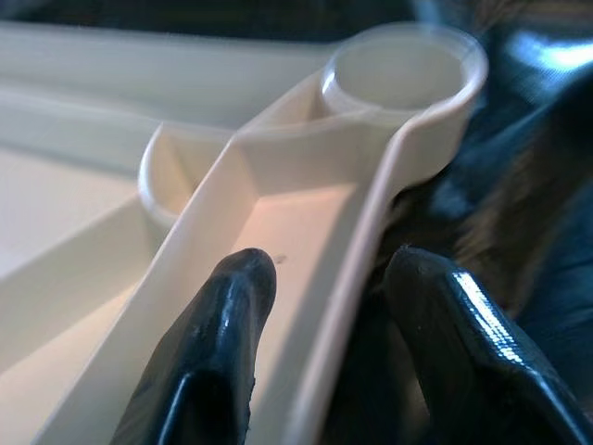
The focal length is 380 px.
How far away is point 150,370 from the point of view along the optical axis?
2.54 inches

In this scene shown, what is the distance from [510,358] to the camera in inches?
2.29

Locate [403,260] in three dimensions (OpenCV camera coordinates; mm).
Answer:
(24, 9, 90)

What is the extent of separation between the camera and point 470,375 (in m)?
0.062

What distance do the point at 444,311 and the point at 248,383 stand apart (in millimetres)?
39

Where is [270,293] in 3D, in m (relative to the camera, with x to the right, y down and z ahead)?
(-0.008, 0.017, 0.091)

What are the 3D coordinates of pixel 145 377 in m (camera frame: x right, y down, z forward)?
(-0.027, 0.027, 0.065)

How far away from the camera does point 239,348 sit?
6.4 centimetres

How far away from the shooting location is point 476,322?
6.4 centimetres

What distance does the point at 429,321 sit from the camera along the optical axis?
76 millimetres

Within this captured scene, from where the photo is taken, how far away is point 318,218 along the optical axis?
0.147 meters

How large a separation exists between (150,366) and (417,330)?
0.055m

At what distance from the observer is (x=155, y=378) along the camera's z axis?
61 millimetres

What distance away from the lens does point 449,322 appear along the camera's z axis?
68 millimetres
